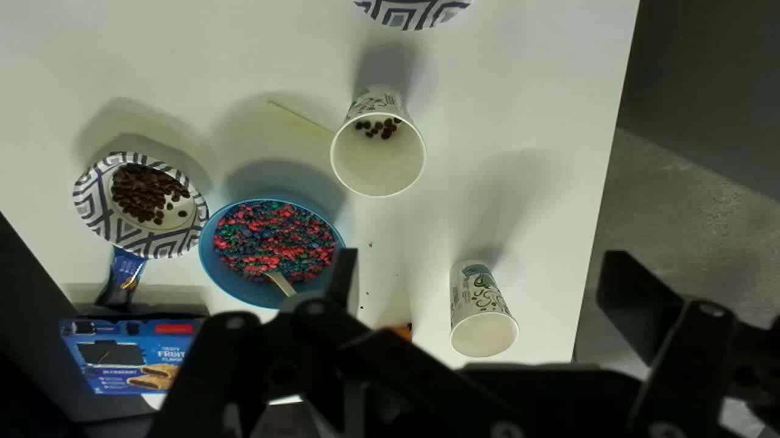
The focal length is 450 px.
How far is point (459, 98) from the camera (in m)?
0.489
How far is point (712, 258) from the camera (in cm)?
160.8
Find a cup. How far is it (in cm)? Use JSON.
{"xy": [483, 324], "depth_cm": 55.7}
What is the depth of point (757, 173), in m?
0.591
